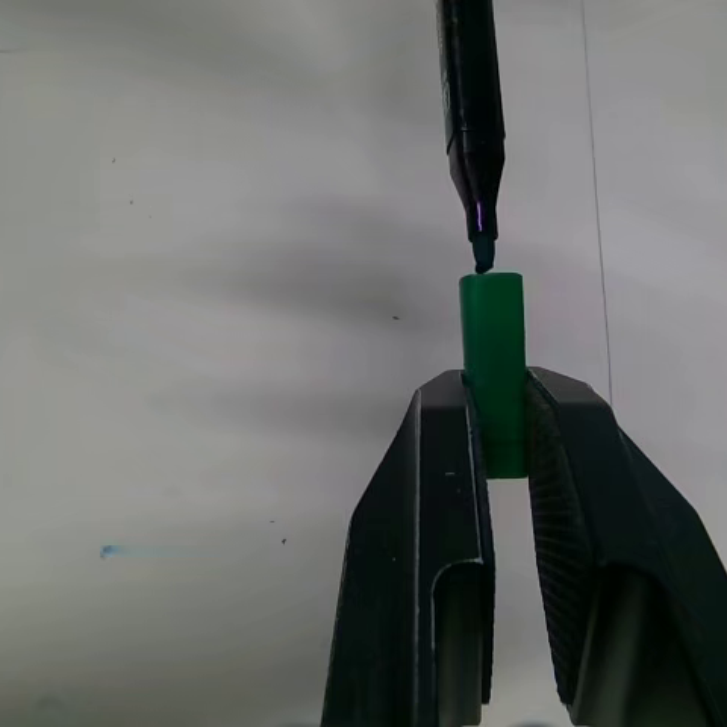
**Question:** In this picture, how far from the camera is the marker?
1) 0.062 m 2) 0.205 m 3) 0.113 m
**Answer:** 3) 0.113 m

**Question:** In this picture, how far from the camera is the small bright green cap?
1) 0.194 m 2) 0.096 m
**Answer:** 2) 0.096 m

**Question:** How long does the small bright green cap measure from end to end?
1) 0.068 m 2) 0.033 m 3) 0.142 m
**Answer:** 2) 0.033 m

